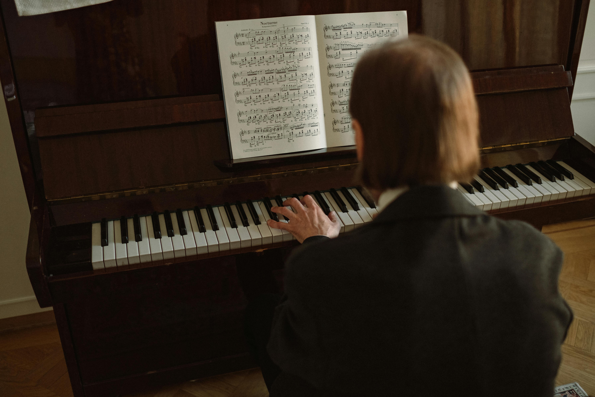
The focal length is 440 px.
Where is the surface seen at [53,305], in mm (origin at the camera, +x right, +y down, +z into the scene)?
(-756, 331, 1378)

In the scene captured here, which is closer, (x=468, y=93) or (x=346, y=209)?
(x=468, y=93)

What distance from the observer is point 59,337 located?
221cm

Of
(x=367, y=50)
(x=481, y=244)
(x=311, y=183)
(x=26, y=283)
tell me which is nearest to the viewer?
(x=481, y=244)

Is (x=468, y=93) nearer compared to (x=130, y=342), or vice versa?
(x=468, y=93)

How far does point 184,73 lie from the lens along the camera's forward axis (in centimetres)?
159

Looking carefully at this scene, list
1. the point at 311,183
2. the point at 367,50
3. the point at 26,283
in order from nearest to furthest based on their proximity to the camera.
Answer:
1. the point at 367,50
2. the point at 311,183
3. the point at 26,283

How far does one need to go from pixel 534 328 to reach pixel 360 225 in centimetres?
84

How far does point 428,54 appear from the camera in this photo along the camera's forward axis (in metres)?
0.70

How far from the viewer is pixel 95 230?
1480mm

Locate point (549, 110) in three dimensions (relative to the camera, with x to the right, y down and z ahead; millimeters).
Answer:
(1071, -373, 1888)

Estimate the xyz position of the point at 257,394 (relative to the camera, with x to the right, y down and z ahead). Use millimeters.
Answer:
(-172, 846, 1921)

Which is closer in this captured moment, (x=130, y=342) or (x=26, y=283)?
(x=130, y=342)

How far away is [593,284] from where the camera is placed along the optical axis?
253 centimetres

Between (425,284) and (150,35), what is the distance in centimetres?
128

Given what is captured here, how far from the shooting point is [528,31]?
1.84 m

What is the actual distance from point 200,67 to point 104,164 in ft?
1.56

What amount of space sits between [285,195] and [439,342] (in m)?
1.03

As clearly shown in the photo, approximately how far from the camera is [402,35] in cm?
164

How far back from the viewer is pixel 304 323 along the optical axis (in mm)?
810

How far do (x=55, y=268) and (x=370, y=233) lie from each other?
3.37 ft

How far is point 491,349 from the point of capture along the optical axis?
29.1 inches

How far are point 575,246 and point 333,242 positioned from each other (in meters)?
2.73
